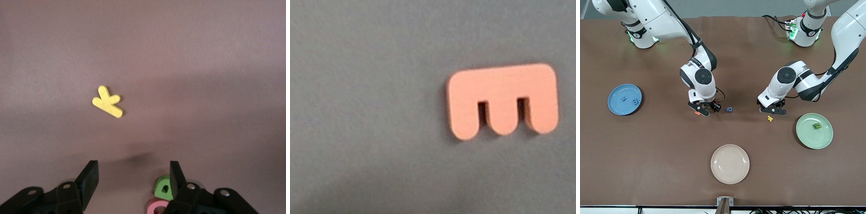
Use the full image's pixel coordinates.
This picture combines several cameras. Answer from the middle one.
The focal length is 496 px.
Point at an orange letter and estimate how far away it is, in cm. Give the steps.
Location: (502, 100)
Opposite edges: (446, 106), (556, 97)
Apparent size = sqrt((556 - 446)^2 + (106 - 97)^2) = 110 px
Actual size: about 3.2 cm
Distance from the camera = focal length * actual size / apparent size = 496 * 3.2 / 110 = 14.4 cm
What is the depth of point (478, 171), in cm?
15.3
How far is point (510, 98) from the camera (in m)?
0.144
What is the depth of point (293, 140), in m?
0.153
